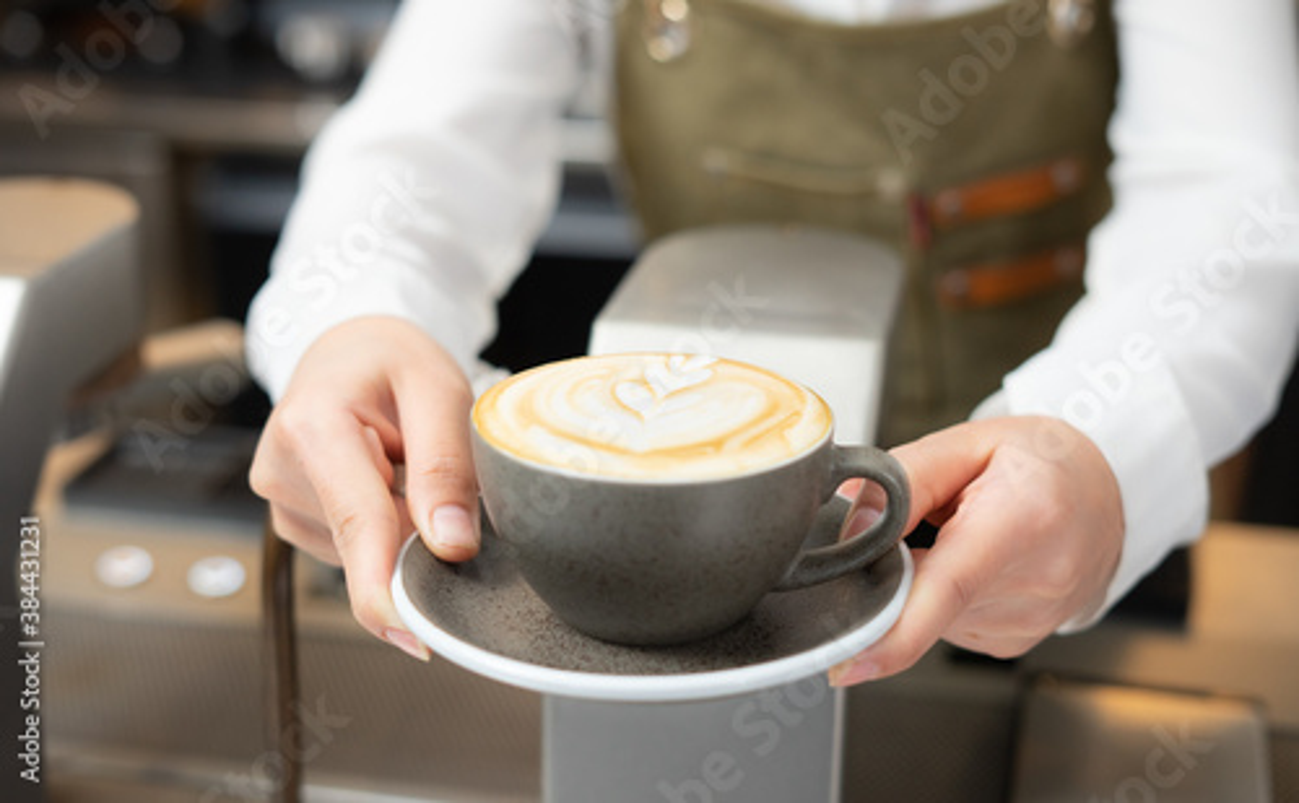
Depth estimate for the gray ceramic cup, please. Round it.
The gray ceramic cup sits about 65 cm away.
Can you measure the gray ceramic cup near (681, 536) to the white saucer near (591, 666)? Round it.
Best guess: 5 cm.
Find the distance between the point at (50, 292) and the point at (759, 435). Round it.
Roughly 37 cm.
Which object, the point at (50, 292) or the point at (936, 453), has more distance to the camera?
The farther one is the point at (50, 292).
